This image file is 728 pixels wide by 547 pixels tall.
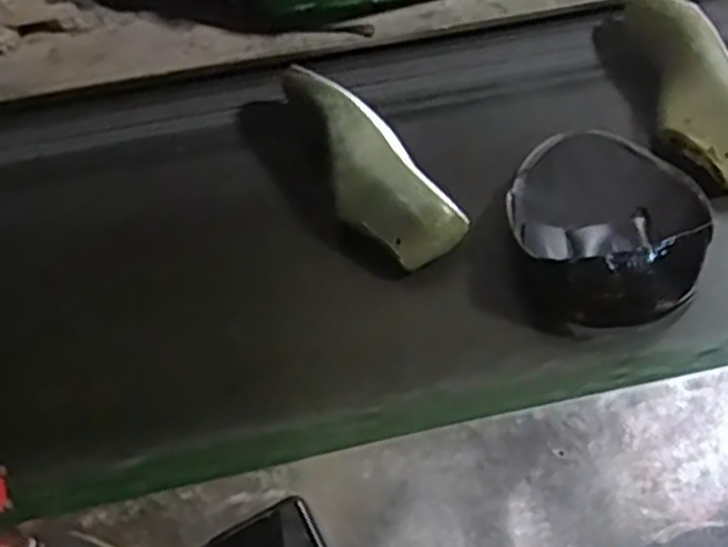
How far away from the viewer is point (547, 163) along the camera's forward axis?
79.9cm

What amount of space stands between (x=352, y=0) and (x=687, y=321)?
501 millimetres

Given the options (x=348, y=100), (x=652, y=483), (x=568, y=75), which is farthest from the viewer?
(x=568, y=75)

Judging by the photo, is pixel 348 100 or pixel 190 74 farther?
pixel 190 74

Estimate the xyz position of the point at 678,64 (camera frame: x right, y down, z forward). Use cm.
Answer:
(31.4, -20.8, 77.6)

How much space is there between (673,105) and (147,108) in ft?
1.816

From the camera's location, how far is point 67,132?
0.946m

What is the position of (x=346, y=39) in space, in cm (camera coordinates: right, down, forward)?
(-1.0, -25.2, 92.8)

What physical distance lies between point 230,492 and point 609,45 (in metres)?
0.613

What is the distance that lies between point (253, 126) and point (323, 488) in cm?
42.9

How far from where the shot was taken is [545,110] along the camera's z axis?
87.6 centimetres

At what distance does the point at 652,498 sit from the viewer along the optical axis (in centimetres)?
58.6

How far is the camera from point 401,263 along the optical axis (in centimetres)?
75.6

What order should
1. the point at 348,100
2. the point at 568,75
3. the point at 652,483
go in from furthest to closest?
the point at 568,75, the point at 348,100, the point at 652,483

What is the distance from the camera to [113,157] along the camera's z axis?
0.922 metres

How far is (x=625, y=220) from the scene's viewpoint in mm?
766

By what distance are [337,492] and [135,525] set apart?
0.156 m

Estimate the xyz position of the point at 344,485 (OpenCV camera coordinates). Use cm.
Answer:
(-1.3, 16.3, 61.5)

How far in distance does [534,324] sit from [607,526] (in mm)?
215

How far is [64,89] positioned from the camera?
3.176ft

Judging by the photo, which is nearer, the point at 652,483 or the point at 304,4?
the point at 652,483

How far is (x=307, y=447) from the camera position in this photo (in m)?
0.679

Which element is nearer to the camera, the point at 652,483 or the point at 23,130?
the point at 652,483
